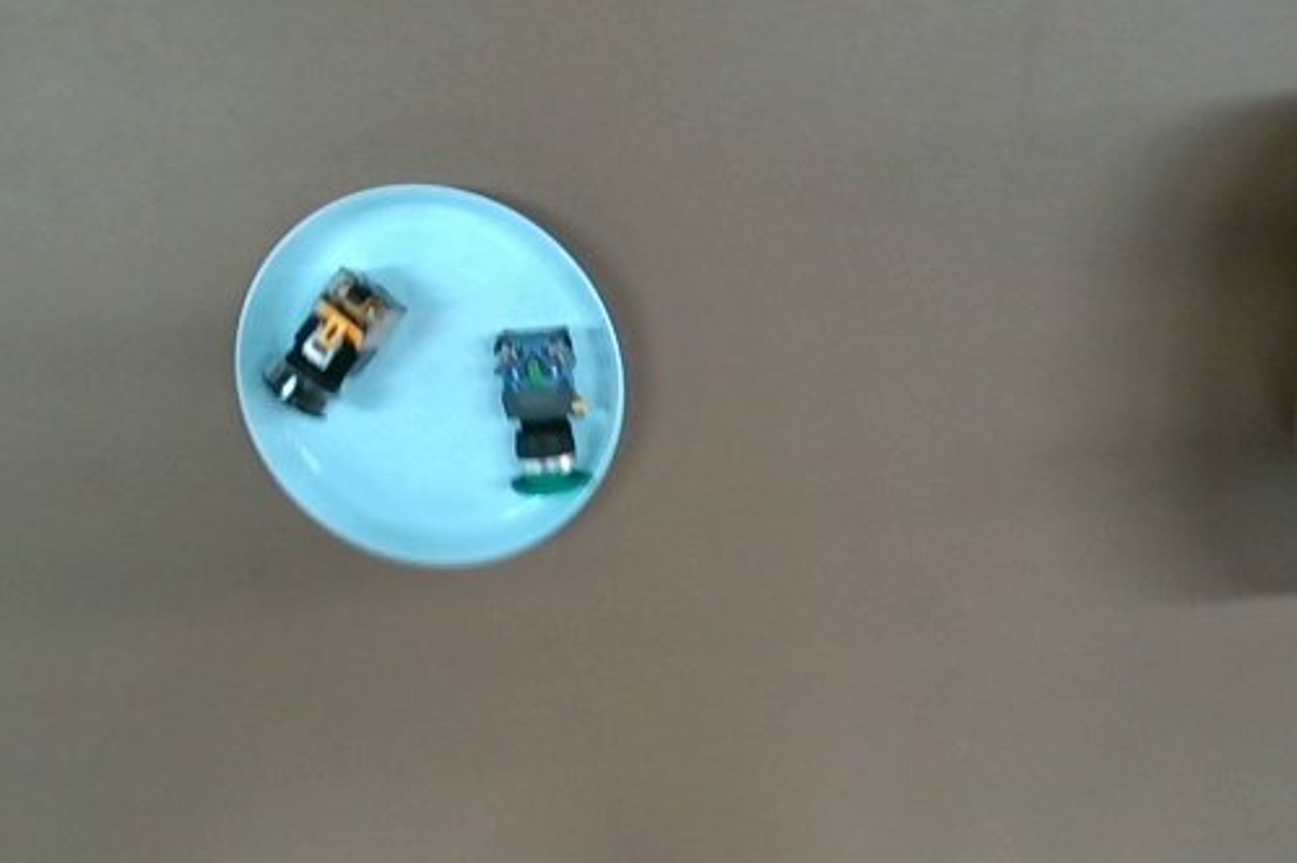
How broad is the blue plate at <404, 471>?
About 0.19 m across.

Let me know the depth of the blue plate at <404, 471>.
Roughly 0.52 m from the viewpoint.

